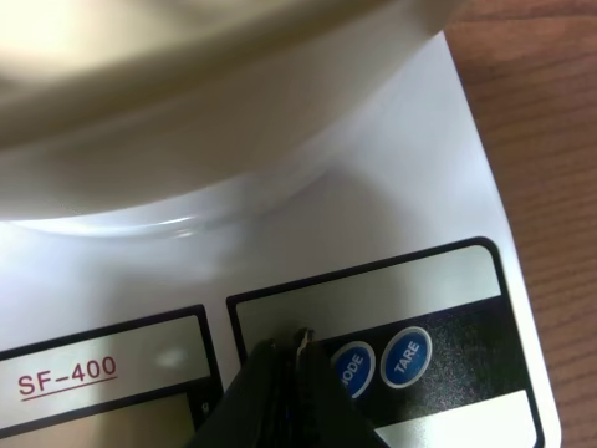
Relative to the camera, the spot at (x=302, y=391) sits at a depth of 7.5 cm.
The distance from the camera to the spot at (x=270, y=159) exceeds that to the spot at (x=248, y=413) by 3.9 cm.
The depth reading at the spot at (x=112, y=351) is 9.3 cm.
